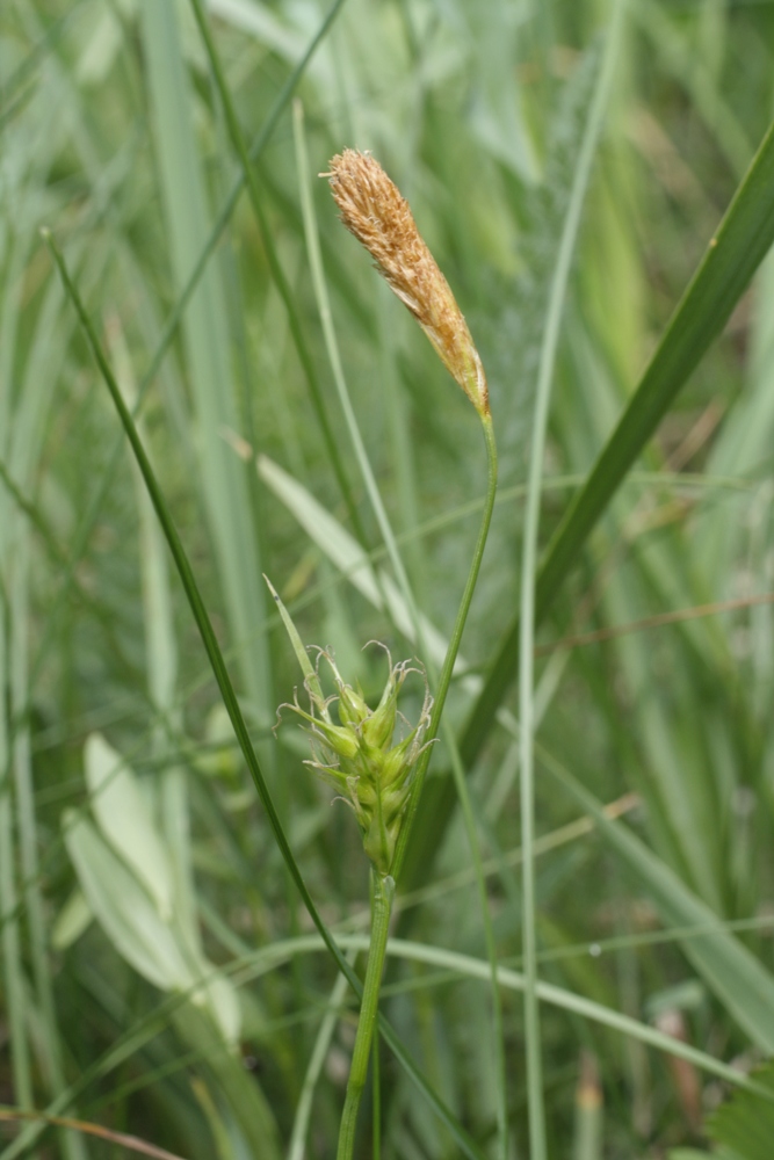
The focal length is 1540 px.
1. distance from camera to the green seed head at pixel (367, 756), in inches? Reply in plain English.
From the viewpoint of this photo, the green seed head at pixel (367, 756) is 3.5 in away.
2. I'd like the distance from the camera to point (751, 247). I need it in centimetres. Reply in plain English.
Point (751, 247) is at a depth of 10.8 cm.
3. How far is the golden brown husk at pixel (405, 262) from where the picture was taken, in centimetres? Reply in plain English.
The golden brown husk at pixel (405, 262) appears at a camera distance of 8.9 cm.
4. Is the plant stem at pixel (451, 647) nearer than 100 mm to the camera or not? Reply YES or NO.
YES
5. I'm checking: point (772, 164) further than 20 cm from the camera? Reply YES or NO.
NO
